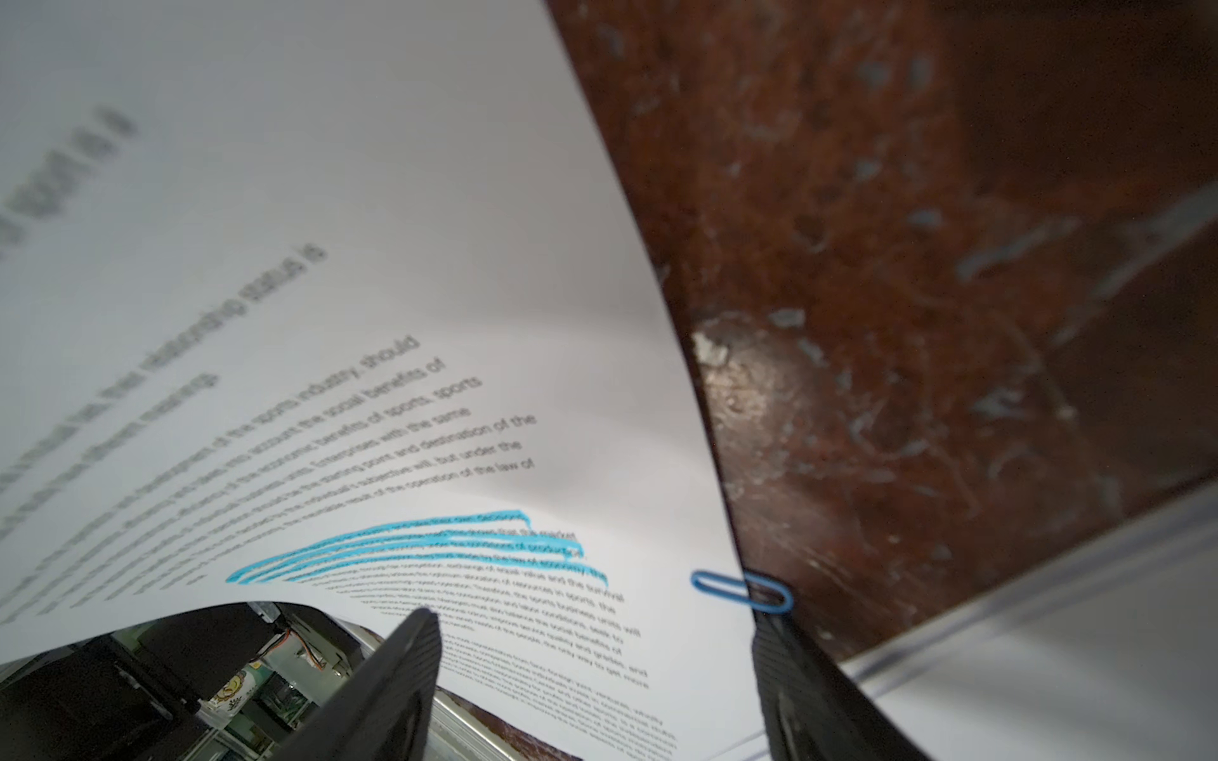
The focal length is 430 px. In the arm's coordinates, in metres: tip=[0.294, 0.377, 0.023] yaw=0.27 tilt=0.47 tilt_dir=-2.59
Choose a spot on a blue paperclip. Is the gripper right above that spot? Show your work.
Blue paperclip: pixel (700, 577)
Spot straight below the gripper: (626, 566)
Offset right in the image: about 0.018 m
Offset up in the image: about 0.006 m, ignoring height (the point only appears below the landing spot because of the viewpoint)
Image right, in the arm's axes = (cos(yaw), sin(yaw)) = (cos(0.27), sin(0.27)) = (0.964, 0.267)
Image up, in the arm's axes = (-sin(yaw), cos(yaw)) = (-0.267, 0.964)
Move = offset right * image right + offset up * image up = 0.018 * (0.964, 0.267) + 0.006 * (-0.267, 0.964) = (0.016, 0.011) m
Goal = tip + move = (0.294, 0.377) + (0.016, 0.011) = (0.310, 0.388) m
Distance to move = sqrt(0.016^2 + 0.011^2) = 0.019 m
Lined up (within 0.02 m)? 0.019 < 0.02, so yes
